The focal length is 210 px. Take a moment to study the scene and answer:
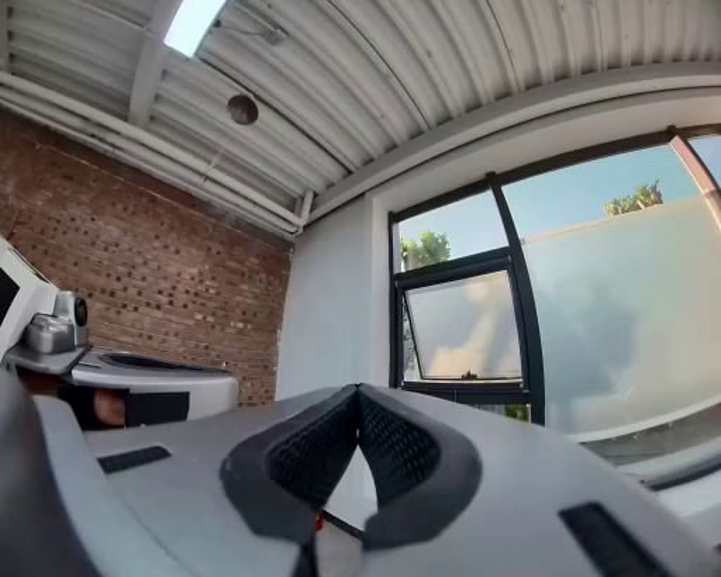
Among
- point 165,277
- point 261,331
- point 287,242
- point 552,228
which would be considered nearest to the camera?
point 552,228

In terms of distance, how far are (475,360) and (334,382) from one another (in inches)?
41.30

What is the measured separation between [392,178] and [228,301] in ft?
5.799

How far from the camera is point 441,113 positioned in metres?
1.223

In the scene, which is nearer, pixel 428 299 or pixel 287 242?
pixel 428 299

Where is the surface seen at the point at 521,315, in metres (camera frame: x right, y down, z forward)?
(0.922, 0.165, 1.047)

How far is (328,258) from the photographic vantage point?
1.885 metres

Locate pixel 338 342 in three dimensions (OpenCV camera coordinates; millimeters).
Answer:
(-159, 398, 1530)

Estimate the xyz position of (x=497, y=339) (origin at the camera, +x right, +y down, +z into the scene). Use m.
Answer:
(0.974, 0.372, 1.345)

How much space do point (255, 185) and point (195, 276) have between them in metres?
1.082

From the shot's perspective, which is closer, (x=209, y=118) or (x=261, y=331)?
(x=209, y=118)

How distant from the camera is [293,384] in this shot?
5.674 feet

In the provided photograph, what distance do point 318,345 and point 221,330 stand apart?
2.778 feet

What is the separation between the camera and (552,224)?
108.9 cm

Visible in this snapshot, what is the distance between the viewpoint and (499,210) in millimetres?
1252

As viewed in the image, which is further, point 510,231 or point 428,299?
point 428,299

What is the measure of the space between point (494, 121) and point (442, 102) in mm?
388

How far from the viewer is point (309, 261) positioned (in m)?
2.084

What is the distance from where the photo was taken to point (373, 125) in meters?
1.374

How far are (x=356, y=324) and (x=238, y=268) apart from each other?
48.93 inches

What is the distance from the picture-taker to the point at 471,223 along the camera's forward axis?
1.504 m

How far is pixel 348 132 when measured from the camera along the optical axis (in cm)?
143.1

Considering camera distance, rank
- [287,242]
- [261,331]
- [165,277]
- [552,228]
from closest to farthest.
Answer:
1. [552,228]
2. [165,277]
3. [261,331]
4. [287,242]
